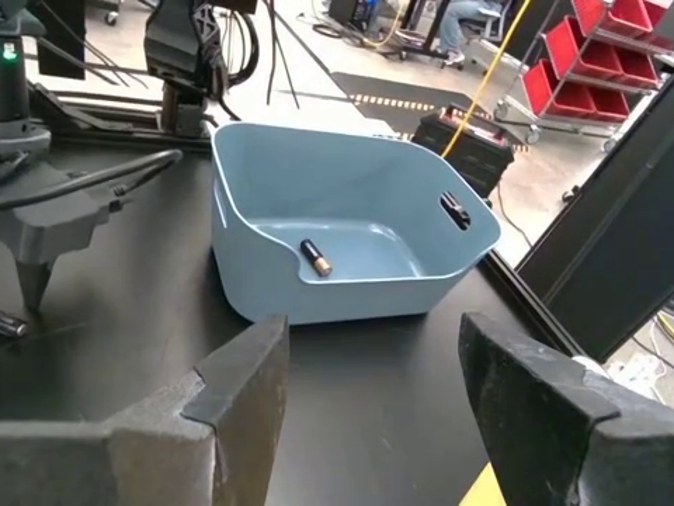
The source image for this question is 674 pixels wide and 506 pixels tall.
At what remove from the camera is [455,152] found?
2.403 m

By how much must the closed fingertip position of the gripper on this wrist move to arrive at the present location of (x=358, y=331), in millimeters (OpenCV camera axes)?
(13, 59, 347)

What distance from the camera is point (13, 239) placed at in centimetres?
27.5

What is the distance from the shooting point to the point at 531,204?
9.572 feet

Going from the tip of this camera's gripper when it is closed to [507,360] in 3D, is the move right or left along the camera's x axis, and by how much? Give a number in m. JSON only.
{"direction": "right", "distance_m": 0.023}

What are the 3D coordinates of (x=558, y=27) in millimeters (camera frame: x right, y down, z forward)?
(1699, -1733, 3511)

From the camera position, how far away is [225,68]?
55.2cm

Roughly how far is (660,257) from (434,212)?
1.125 meters

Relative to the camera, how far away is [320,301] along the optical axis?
0.400m

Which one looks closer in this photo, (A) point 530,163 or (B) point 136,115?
(B) point 136,115

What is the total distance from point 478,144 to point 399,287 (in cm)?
214.7

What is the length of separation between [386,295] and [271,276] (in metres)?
0.119

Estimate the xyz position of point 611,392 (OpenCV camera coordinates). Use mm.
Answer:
(40, 21, 67)

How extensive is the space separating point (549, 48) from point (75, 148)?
390.8 centimetres

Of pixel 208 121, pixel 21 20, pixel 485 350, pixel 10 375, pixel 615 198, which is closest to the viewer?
pixel 485 350

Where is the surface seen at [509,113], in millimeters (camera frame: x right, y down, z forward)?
(1411, -1147, 3756)

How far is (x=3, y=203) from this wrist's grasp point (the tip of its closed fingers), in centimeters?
25.7

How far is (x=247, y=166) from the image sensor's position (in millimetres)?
478

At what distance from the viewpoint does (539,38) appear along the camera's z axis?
363.2 cm

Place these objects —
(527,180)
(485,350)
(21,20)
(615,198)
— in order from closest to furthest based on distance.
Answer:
(485,350)
(21,20)
(615,198)
(527,180)

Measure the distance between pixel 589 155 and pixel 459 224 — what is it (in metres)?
4.220

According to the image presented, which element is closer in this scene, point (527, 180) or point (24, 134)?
point (24, 134)

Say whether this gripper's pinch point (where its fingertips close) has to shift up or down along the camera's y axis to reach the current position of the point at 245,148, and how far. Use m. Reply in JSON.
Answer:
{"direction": "up", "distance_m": 0.126}

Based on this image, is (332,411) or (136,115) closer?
(332,411)

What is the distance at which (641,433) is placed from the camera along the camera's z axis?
5.6 centimetres

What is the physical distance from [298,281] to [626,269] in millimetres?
1327

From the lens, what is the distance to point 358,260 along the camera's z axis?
53.6cm
